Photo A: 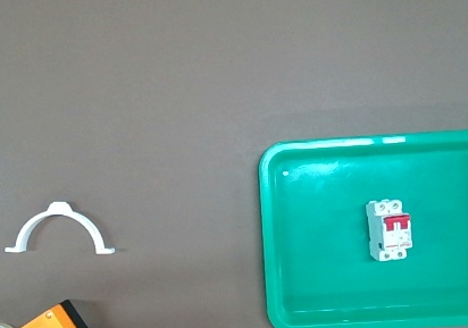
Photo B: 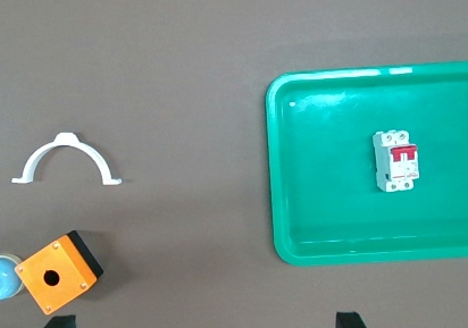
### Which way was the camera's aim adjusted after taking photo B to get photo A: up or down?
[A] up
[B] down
[A]

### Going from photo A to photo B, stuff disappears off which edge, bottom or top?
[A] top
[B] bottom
[A]

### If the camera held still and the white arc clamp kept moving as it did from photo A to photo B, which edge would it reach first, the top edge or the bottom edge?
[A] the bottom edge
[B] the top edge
[B]

